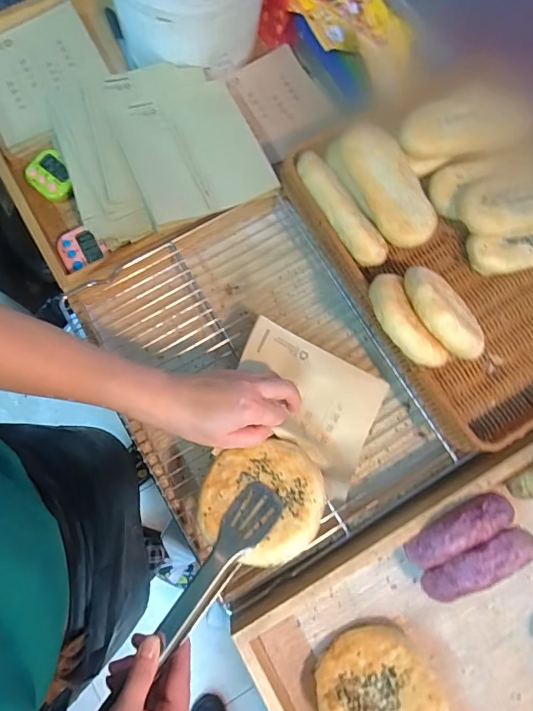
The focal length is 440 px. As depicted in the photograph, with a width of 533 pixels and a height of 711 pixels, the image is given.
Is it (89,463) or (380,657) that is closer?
(380,657)

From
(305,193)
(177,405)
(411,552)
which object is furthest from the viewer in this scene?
(305,193)

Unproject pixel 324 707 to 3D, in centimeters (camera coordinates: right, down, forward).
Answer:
(5.6, 35.0, 44.2)

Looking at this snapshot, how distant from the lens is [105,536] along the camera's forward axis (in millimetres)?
609

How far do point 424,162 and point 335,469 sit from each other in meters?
0.377

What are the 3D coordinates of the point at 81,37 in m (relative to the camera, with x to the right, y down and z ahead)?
(-0.266, -0.452, 0.616)

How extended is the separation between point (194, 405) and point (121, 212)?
269mm

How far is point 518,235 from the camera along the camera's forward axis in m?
0.531

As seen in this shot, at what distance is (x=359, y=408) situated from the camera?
1.672 feet

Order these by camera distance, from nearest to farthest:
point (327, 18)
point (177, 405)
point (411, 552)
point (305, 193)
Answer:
point (177, 405)
point (411, 552)
point (305, 193)
point (327, 18)

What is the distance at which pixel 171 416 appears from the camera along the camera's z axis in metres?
0.396

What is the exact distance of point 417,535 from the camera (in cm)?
45.3

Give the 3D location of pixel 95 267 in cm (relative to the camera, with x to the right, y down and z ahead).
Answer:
(-20.9, -10.6, 52.6)

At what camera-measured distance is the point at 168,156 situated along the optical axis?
0.550 meters

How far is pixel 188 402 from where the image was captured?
39.8 cm

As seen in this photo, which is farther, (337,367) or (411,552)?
(337,367)

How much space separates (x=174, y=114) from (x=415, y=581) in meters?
0.633

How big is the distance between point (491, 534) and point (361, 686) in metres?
0.201

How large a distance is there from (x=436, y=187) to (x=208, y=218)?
10.93 inches

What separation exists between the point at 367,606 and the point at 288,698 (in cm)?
12.6

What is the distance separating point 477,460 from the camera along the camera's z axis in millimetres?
502

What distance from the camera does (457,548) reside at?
431mm

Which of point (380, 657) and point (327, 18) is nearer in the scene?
point (380, 657)
